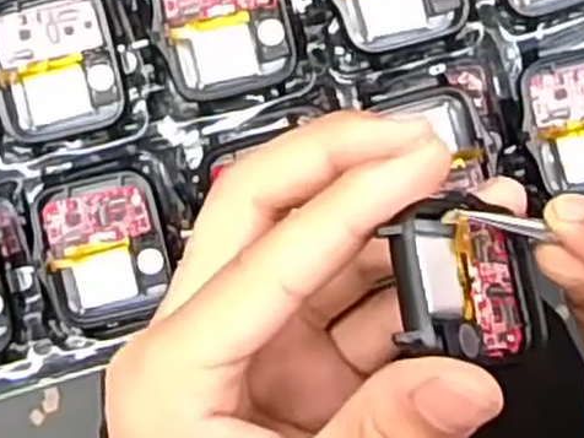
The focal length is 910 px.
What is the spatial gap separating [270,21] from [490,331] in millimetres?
110

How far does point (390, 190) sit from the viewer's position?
19.3 centimetres

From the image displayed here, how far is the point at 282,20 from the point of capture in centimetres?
25.9

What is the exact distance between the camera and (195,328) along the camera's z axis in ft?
0.663

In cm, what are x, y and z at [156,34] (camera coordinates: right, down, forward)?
(-3.9, -5.2, 25.8)

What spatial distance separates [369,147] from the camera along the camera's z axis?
21.4 cm

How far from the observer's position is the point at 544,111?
26.3 cm

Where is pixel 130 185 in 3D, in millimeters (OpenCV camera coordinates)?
(-47, -10, 269)

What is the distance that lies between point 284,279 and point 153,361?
0.035m

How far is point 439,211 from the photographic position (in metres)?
0.204

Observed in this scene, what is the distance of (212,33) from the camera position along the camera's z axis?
10.32 inches

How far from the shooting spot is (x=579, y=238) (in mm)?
205

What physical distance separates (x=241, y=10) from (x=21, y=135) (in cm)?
7.4

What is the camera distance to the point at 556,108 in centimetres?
26.2

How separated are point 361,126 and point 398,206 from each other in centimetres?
2.9

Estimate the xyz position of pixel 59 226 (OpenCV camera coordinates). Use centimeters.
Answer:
(-6.8, 0.2, 26.8)

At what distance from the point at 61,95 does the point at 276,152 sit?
79 mm
